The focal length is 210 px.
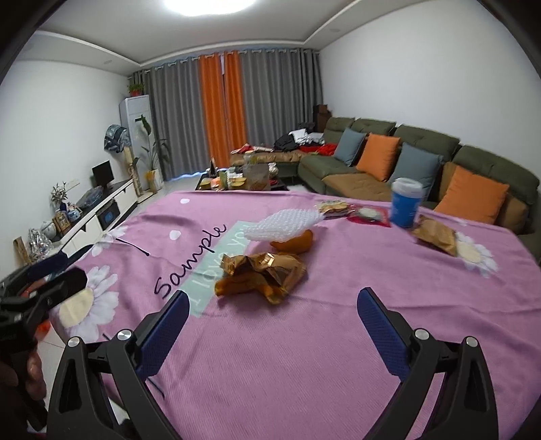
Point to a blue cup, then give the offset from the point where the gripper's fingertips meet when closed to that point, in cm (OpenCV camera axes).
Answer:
(406,203), offset (22.2, -8.9, 16.3)

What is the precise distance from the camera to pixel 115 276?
0.787 feet

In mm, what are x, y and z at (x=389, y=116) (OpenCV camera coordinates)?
(1301, -1311, 1764)

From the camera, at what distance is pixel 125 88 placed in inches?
92.31

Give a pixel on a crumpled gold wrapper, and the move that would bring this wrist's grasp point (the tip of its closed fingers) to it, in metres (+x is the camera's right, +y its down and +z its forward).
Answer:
(264,274), offset (-0.010, 0.005, 0.085)

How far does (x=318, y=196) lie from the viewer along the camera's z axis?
42.2cm

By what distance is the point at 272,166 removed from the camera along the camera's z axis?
157.7cm

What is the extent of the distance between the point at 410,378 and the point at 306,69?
431.0 centimetres

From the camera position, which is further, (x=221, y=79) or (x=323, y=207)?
(x=221, y=79)

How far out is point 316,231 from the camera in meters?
0.32

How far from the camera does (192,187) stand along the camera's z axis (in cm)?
301.1

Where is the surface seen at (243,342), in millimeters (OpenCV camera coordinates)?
(-26, 96, 168)

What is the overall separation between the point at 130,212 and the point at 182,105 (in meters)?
2.12

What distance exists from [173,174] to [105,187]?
1.55m

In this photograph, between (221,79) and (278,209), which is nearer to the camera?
(278,209)

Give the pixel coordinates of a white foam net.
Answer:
(281, 225)

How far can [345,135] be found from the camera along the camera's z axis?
2071 millimetres

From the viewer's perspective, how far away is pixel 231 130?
3.38m

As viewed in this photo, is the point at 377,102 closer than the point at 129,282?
No

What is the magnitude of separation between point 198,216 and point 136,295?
0.675 ft
